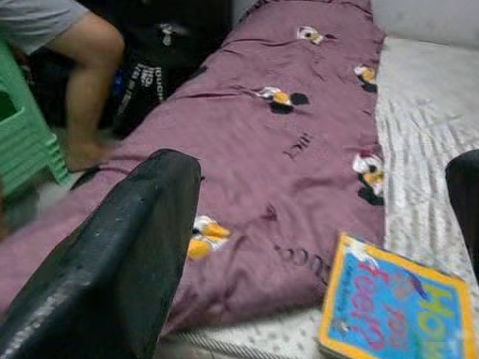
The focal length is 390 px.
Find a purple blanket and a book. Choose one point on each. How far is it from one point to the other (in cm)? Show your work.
Purple blanket: at (276, 116), depth ≈ 83.9 cm
Book: at (397, 315), depth ≈ 45.3 cm
Gap in the image plane ≈ 30.3 cm
Depth gap = 83.9 − 45.3 = 38.6 cm
Straight-line distance = √(gap in the image plane² + depth gap²) = √(30.3² + 38.6²) = 49.1 cm
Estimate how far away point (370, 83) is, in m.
1.029
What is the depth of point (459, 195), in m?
0.098
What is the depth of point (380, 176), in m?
0.699
